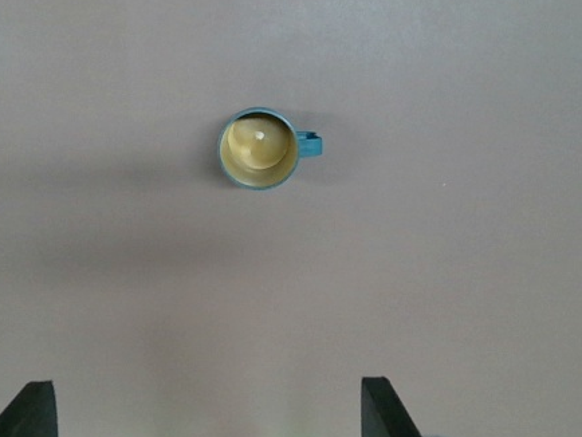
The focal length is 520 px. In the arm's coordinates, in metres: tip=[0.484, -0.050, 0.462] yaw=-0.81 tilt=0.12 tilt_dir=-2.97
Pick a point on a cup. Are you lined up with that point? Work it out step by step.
Cup: pixel (262, 149)
Spot straight below the gripper: (255, 169)
Offset right in the image ~ 0.007 m
Offset up in the image ~ 0.022 m
Image right, in the arm's axes = (cos(yaw), sin(yaw)) = (cos(-0.81), sin(-0.81)) = (0.689, -0.724)
Image up, in the arm's axes = (-sin(yaw), cos(yaw)) = (0.724, 0.689)
Move = offset right * image right + offset up * image up = 0.007 * (0.689, -0.724) + 0.022 * (0.724, 0.689) = (0.021, 0.010) m
New position = tip + move = (0.484, -0.050) + (0.021, 0.010) = (0.505, -0.040) m
Length of the move = sqrt(0.021**2 + 0.010**2) = 0.023 m
Lined up (within 0.02 m)? 0.023 >= 0.02, so no
